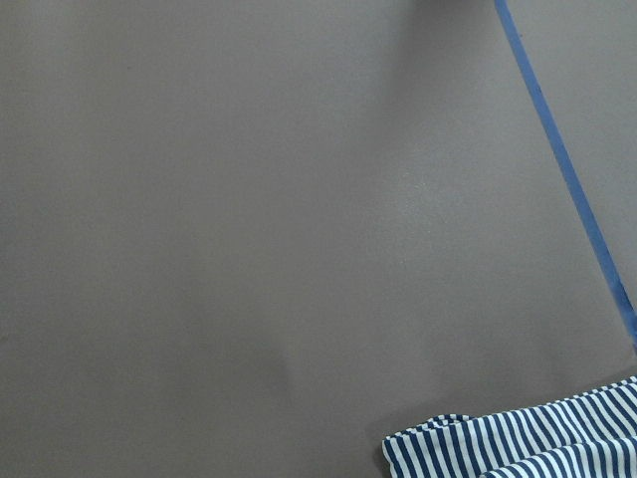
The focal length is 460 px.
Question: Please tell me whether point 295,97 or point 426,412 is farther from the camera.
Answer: Point 295,97

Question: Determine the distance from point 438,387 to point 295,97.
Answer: About 20.2 cm

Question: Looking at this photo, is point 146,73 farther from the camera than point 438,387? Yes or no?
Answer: Yes

